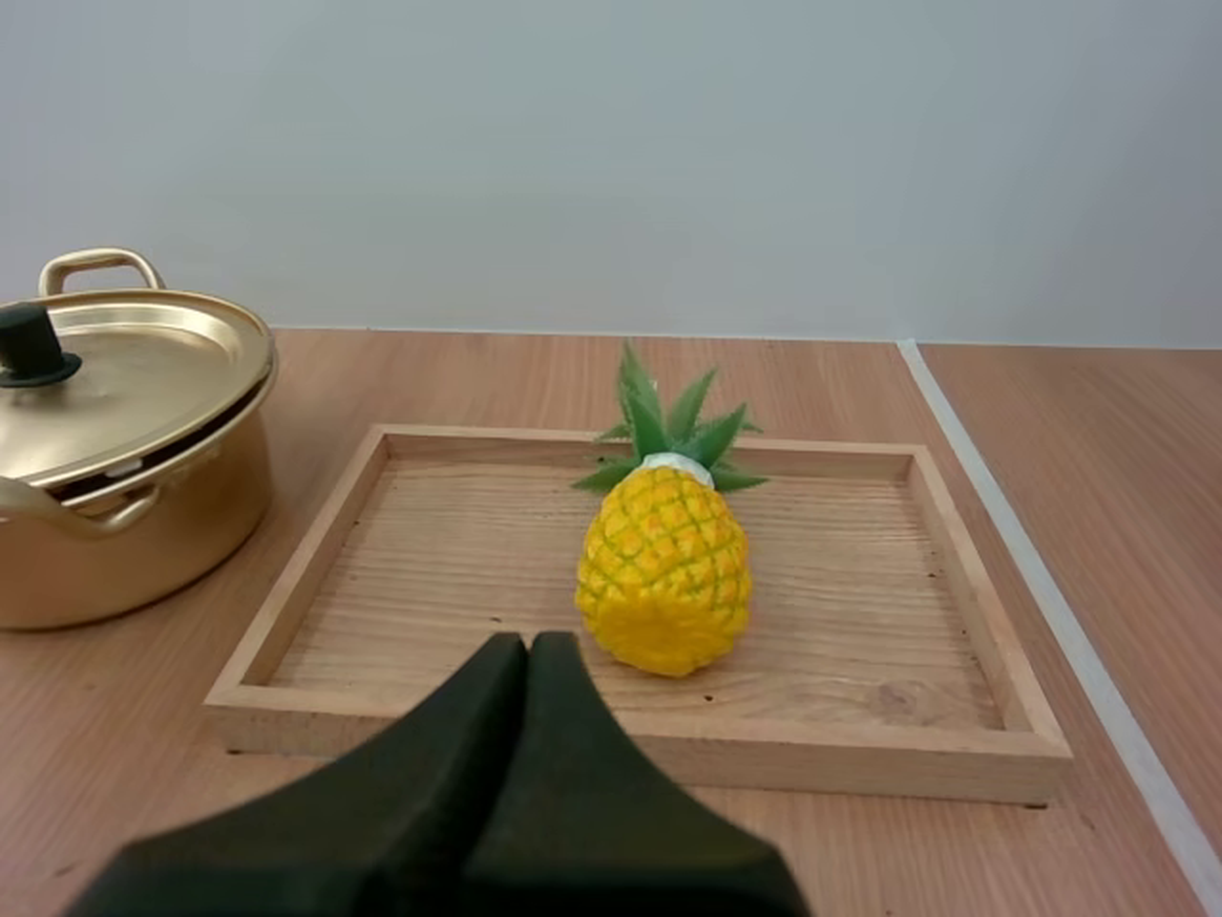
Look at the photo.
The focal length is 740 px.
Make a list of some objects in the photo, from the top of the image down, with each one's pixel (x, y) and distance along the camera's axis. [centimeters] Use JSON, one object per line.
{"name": "gold metal pot", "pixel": [134, 461], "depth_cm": 24.5}
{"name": "yellow toy pineapple", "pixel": [663, 587], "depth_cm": 21.9}
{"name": "wooden tray", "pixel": [879, 652], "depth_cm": 26.3}

